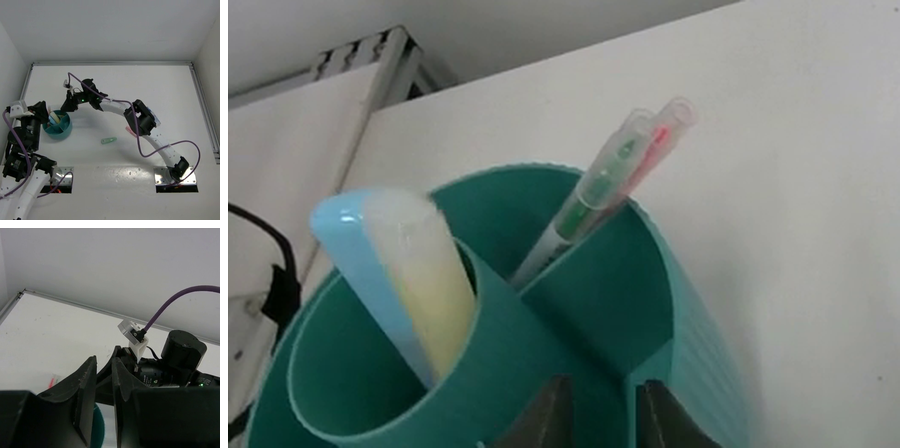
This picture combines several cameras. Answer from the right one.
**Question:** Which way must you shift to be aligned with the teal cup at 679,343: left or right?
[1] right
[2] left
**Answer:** [1]

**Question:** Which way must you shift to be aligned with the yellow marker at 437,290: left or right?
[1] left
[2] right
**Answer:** [1]

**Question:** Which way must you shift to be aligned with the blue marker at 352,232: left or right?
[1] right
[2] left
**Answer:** [2]

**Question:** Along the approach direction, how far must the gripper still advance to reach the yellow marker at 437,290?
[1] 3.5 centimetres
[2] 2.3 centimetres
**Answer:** [1]

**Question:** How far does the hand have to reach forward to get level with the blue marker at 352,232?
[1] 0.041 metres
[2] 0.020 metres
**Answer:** [1]

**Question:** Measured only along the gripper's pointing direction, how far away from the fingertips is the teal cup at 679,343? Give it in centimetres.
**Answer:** 1.7 centimetres.

